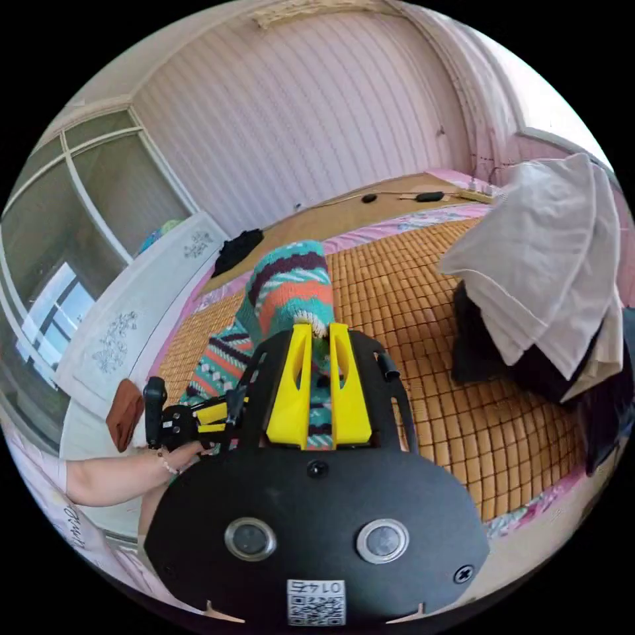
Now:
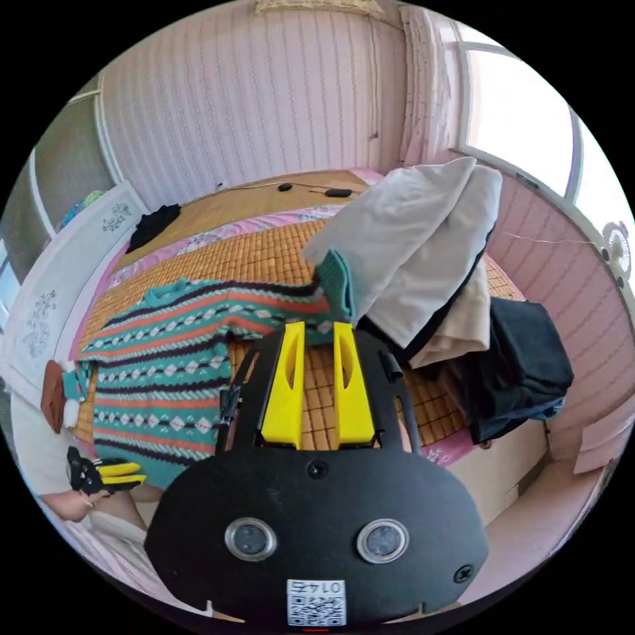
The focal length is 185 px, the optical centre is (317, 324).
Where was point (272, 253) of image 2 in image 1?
[382, 268]
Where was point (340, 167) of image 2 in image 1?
[416, 170]
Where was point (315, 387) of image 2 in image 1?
[464, 433]
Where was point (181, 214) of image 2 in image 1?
[265, 238]
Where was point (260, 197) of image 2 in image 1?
[345, 211]
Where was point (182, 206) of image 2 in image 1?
[264, 229]
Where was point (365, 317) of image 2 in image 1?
[534, 345]
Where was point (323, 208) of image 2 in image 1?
[421, 215]
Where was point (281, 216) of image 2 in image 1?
[377, 228]
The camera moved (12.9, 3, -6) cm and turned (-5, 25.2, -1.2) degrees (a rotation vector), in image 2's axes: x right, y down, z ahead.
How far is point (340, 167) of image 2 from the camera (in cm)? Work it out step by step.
Match in image 1: (416, 170)
Lens distortion: too large to triangulate
Estimated depth: about 147.0 cm
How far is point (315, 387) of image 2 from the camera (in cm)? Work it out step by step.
Match in image 1: (464, 433)
Lens distortion: too large to triangulate
Estimated depth: about 38.1 cm
